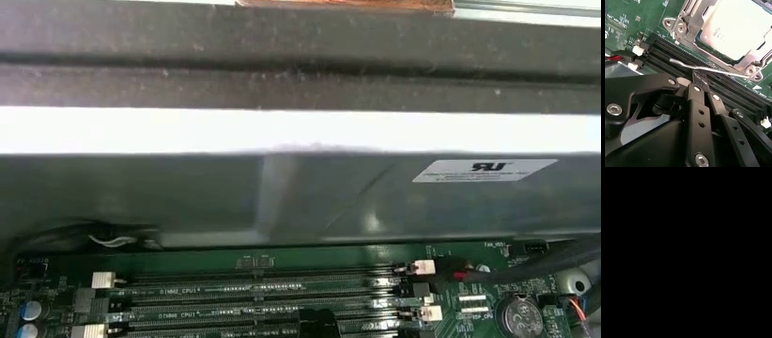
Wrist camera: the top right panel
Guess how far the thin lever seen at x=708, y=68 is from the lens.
16.1 cm

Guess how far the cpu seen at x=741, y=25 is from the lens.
12.2 cm

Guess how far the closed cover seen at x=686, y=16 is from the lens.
13.2 cm

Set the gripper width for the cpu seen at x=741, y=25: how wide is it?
4.2 cm

